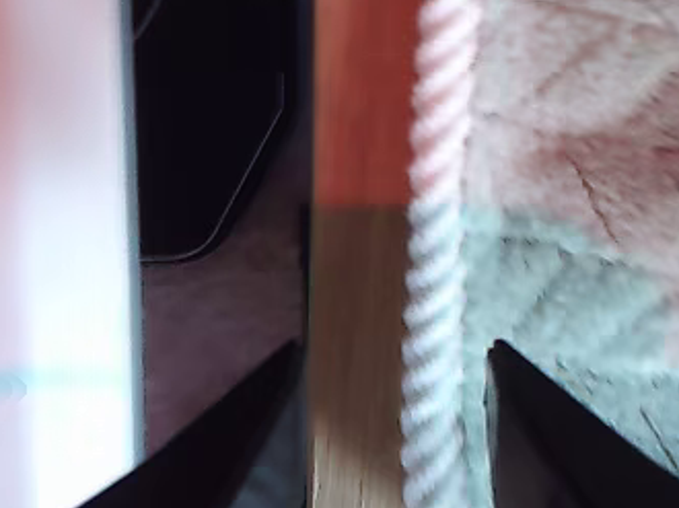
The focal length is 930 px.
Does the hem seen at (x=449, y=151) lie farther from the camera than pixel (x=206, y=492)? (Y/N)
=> Y
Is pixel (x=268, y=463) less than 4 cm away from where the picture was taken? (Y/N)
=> N
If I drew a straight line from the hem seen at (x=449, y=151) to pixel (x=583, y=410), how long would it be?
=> 66 mm
